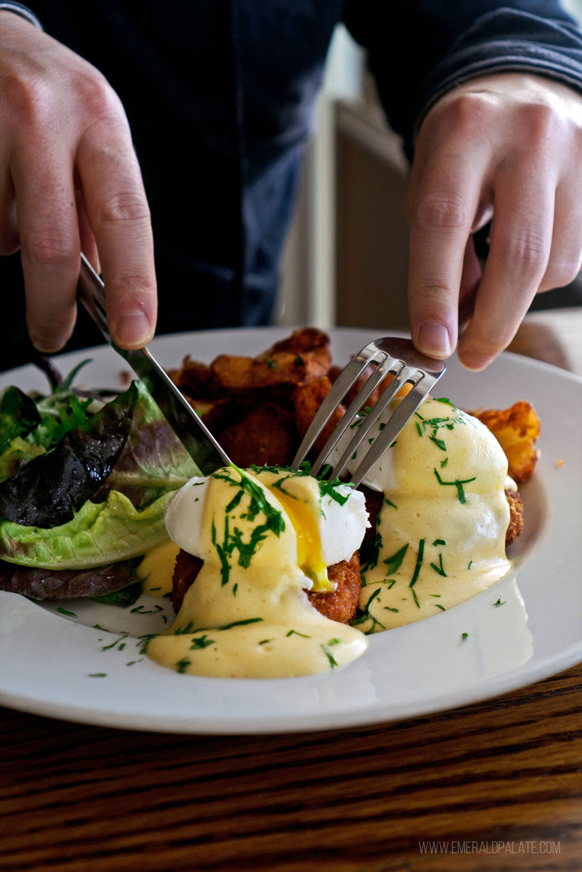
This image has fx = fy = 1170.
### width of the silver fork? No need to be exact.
Around 1 inch.

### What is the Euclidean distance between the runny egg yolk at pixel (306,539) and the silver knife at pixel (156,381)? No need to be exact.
Around 4 inches.

